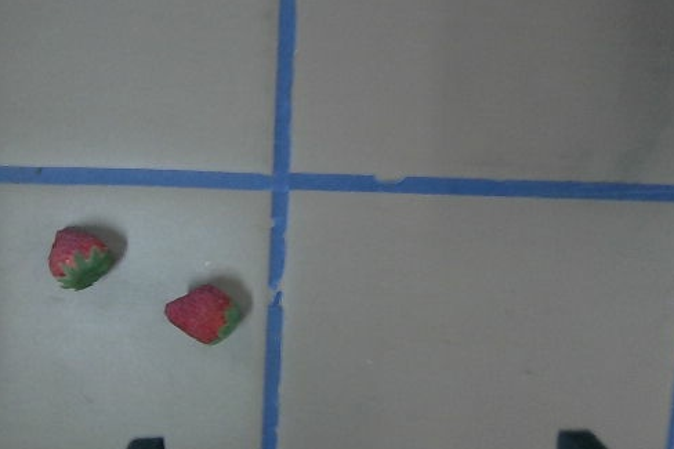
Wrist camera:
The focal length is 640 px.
The estimated depth of the strawberry @ (x=80, y=257) from the camera is 35 centimetres.
The real width of the strawberry @ (x=80, y=257) is roughly 3 centimetres.
